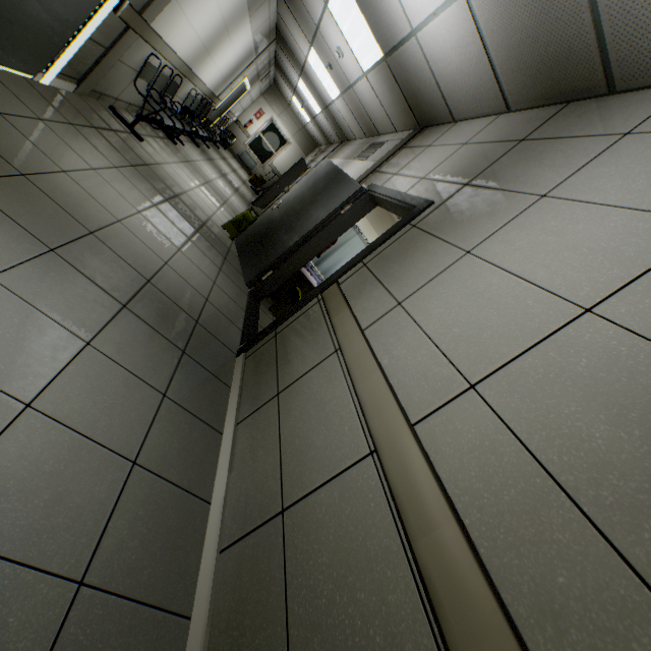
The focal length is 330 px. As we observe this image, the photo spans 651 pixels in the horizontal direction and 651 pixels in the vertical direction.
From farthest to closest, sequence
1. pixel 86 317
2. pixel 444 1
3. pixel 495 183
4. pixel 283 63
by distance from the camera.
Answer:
1. pixel 283 63
2. pixel 444 1
3. pixel 495 183
4. pixel 86 317

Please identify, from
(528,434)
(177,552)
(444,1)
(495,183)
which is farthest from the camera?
(444,1)

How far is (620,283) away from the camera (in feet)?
3.84

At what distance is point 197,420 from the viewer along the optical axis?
6.88ft

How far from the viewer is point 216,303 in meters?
3.43

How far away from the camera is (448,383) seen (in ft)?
4.43

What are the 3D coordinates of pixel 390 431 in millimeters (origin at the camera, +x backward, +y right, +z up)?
(-1308, 259, -427)

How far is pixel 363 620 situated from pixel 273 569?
45cm

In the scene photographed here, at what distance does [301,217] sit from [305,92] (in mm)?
7325

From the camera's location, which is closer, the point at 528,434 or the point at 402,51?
the point at 528,434

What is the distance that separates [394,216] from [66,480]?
10.6 metres

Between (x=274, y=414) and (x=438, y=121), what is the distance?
4144mm

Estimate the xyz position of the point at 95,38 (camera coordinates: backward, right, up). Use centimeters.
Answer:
(-342, -242, 302)

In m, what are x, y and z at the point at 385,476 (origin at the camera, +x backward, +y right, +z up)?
(-1.19, 0.22, -0.55)

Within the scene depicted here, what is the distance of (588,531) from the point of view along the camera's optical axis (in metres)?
0.79

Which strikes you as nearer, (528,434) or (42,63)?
(528,434)

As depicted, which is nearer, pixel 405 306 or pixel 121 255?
pixel 405 306

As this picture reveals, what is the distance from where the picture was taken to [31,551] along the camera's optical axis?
107 centimetres

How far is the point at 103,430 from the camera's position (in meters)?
1.53

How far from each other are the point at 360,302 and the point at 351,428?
3.34 ft

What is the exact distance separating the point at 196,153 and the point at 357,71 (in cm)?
452

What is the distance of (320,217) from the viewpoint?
170 inches

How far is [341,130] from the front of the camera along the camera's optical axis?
29.4 feet
